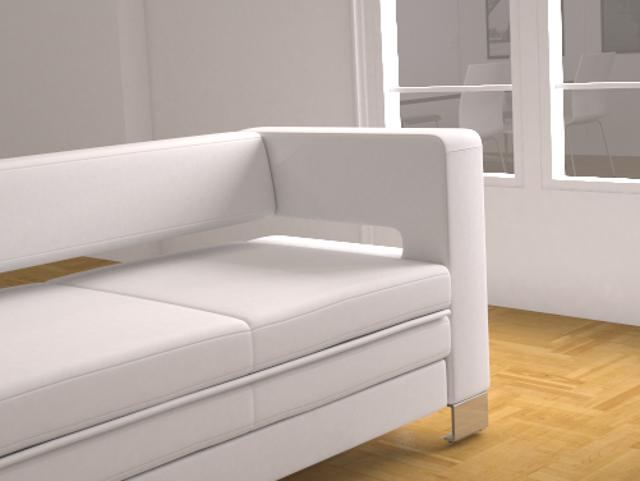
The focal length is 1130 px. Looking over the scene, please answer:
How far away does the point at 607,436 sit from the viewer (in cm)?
320

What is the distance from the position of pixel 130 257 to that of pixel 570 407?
3.13 m

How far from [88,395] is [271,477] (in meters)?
0.59

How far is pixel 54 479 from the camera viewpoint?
212cm

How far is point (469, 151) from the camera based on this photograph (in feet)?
10.1

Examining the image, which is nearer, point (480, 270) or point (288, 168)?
point (480, 270)

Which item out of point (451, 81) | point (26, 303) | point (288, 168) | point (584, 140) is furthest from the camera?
point (451, 81)

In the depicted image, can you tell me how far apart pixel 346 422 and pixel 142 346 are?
0.69 m

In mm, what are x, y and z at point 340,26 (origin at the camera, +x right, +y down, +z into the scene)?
(91, -956, 5058)

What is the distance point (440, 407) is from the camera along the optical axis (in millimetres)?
3066

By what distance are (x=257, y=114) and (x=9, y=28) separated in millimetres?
1911

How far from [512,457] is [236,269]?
2.86ft

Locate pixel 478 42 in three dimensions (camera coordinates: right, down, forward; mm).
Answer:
(639, -803, 4665)

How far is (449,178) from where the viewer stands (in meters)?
3.02

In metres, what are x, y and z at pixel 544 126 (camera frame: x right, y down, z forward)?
(0.86, -0.44, 4.48)

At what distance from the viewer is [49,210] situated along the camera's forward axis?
2810 mm

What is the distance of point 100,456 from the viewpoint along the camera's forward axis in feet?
7.22

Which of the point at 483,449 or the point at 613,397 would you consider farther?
the point at 613,397

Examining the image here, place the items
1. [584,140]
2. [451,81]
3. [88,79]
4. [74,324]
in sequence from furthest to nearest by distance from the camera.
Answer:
[88,79]
[451,81]
[584,140]
[74,324]

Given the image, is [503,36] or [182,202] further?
[503,36]

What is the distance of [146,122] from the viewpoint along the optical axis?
236 inches

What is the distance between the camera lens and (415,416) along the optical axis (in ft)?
9.80

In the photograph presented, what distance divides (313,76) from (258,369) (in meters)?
2.89
